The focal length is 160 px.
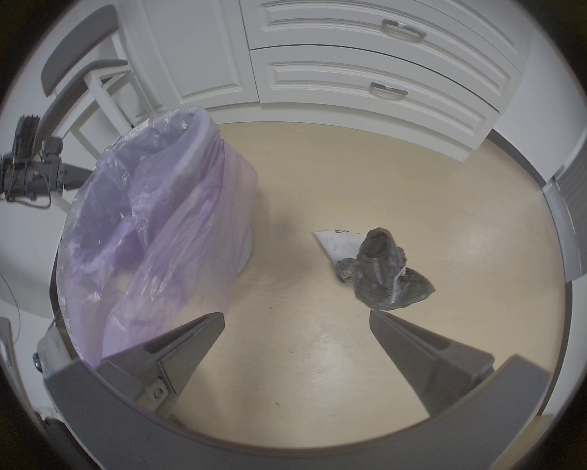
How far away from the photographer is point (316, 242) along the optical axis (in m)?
0.318

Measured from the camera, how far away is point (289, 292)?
28.5cm

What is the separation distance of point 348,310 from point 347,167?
0.346m

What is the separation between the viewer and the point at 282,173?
1.302 feet

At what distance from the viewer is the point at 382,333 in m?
0.074

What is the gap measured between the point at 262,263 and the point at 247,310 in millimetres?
95

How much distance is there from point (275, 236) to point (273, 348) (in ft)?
0.711

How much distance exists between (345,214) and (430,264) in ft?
0.739

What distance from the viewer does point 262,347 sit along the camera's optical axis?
0.811 feet

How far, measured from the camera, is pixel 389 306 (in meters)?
0.147

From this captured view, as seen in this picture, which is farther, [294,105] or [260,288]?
[294,105]

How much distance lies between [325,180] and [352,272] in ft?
0.796

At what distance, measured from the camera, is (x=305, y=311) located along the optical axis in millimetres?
270

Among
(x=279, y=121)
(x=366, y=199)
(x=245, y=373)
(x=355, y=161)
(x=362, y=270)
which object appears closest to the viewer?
(x=362, y=270)

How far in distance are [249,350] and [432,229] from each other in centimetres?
47.6

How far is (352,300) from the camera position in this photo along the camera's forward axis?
271mm

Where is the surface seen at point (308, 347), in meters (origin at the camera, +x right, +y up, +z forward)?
(0.027, -0.197, 0.244)

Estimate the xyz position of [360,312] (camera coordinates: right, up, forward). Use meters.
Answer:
(0.124, -0.141, 0.260)

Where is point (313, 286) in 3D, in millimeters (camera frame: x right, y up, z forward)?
(38, -95, 287)

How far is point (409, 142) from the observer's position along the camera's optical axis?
43.1cm

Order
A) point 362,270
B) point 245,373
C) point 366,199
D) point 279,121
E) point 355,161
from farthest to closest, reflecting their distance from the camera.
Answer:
point 279,121, point 355,161, point 366,199, point 245,373, point 362,270

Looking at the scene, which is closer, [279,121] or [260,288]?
[260,288]
